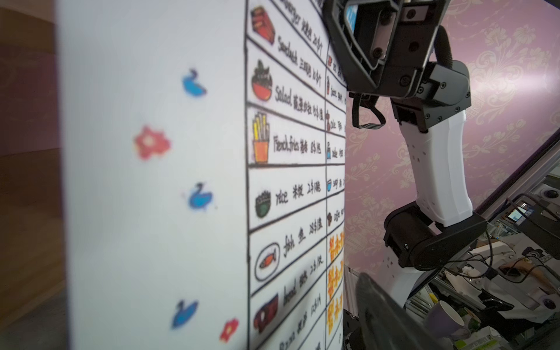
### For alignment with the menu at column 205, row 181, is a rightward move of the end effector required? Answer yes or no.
no

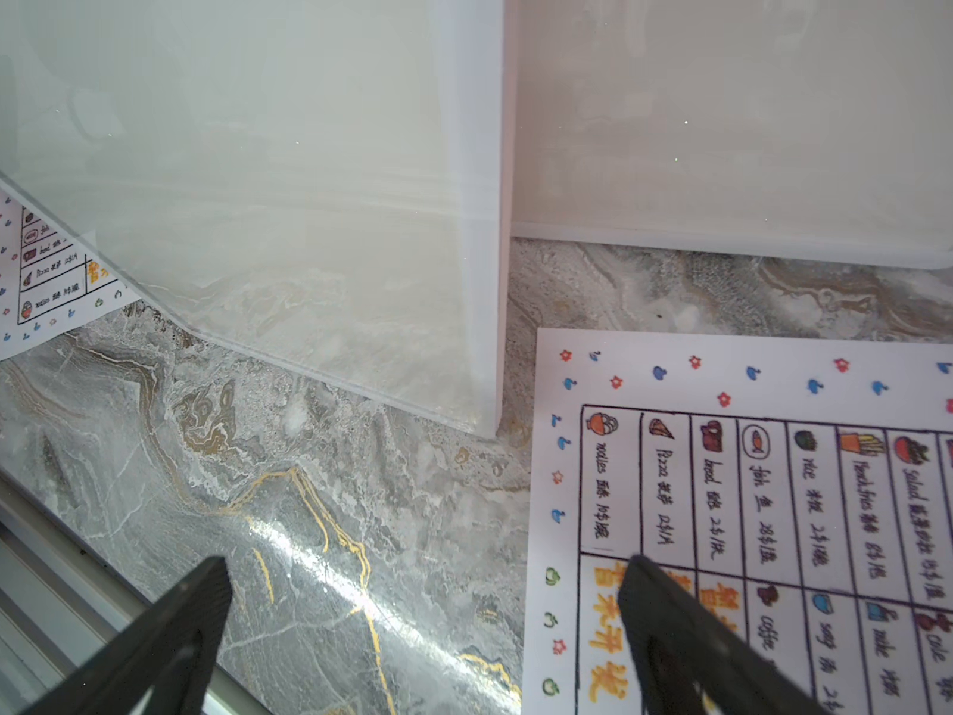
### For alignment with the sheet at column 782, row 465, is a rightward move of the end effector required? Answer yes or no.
yes

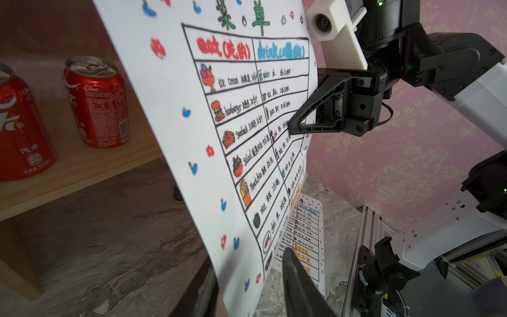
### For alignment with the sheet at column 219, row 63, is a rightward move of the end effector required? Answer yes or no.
no

